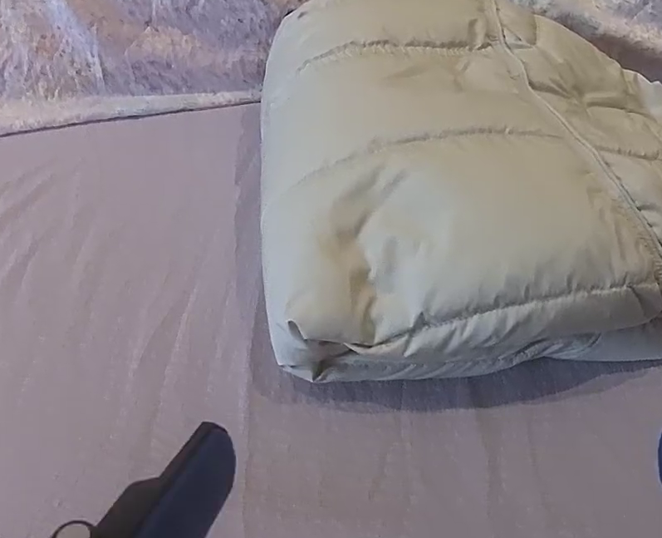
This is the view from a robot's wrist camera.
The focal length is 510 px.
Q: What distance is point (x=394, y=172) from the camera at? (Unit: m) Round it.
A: 0.24 m
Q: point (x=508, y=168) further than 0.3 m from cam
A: No
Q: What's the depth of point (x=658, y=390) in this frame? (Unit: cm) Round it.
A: 28 cm
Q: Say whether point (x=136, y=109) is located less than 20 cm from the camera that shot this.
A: No
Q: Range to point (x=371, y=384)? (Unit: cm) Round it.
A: 28 cm
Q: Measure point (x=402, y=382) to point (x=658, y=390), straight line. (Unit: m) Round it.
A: 0.17 m
